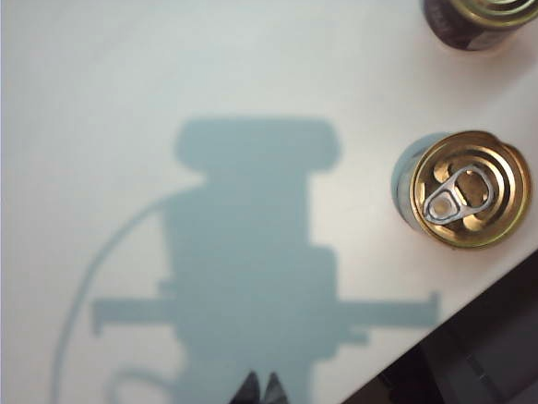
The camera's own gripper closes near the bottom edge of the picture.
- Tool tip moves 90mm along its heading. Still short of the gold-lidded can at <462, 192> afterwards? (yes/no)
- yes
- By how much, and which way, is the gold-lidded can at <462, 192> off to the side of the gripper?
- With respect to the gripper tips, the lateral displacement of the gold-lidded can at <462, 192> is 82mm to the right.
